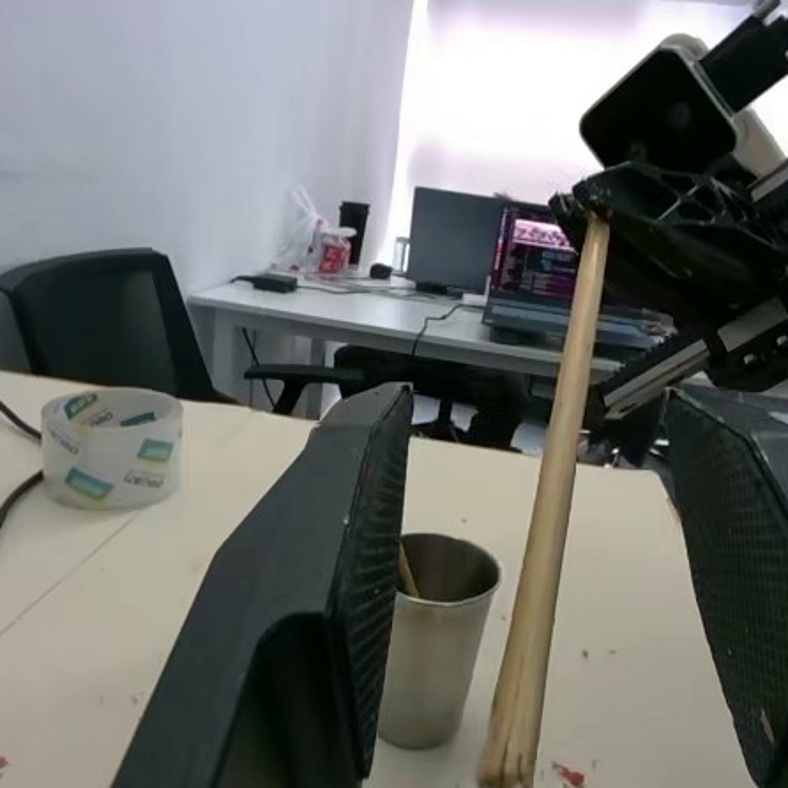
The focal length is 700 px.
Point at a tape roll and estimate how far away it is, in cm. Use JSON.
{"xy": [112, 442], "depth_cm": 50.8}
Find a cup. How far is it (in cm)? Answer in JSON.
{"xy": [439, 628], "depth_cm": 31.8}
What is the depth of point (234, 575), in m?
0.06
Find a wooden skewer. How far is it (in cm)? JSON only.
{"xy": [520, 691], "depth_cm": 7.5}
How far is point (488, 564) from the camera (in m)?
0.35
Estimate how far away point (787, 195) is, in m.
0.19
